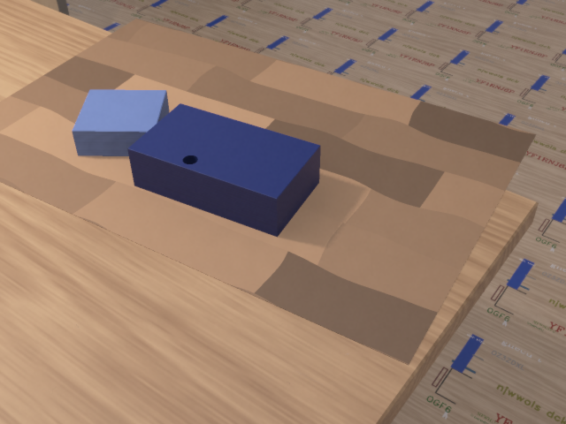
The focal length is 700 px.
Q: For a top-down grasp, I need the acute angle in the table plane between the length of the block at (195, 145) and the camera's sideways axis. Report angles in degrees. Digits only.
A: 28
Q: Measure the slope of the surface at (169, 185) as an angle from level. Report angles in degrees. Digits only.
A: 90
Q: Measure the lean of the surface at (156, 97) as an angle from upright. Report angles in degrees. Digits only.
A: 90
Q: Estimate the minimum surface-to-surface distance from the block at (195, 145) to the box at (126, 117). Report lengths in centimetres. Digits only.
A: 0.6
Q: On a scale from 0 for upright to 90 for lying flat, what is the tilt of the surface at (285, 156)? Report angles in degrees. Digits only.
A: 90
